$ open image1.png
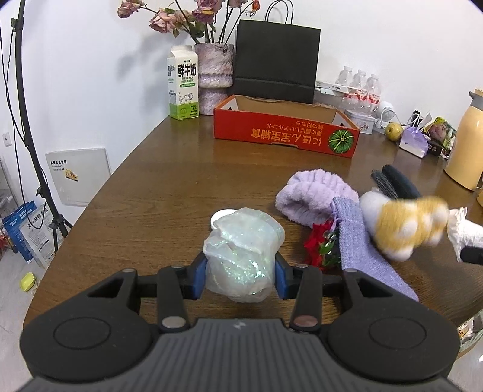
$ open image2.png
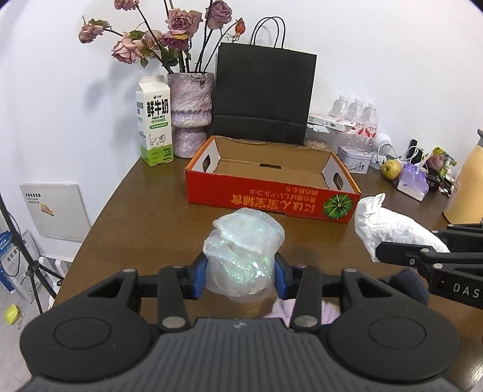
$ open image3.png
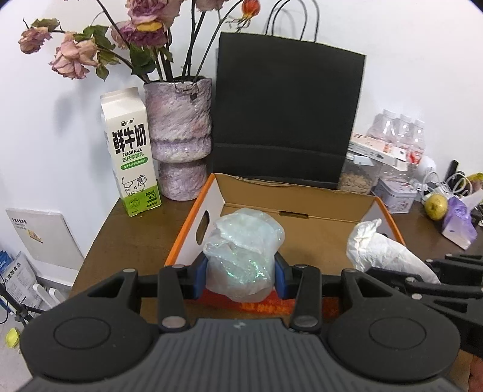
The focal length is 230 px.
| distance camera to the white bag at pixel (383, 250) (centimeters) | 15.5 |
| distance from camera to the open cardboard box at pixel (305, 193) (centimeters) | 40.4 |
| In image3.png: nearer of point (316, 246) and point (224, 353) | point (224, 353) |
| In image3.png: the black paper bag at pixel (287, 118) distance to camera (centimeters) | 36.2 |
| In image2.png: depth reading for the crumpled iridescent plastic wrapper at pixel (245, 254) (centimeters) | 12.1 |
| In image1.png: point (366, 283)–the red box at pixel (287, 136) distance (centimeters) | 42.2 |
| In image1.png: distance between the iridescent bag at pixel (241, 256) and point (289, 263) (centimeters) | 11.8 |
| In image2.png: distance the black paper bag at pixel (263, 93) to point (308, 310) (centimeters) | 56.2 |
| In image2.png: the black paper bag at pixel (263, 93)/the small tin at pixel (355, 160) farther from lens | small tin |
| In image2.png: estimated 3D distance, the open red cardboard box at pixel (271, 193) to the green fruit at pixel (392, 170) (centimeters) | 48.5 |
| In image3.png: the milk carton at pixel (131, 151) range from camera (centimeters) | 34.1 |
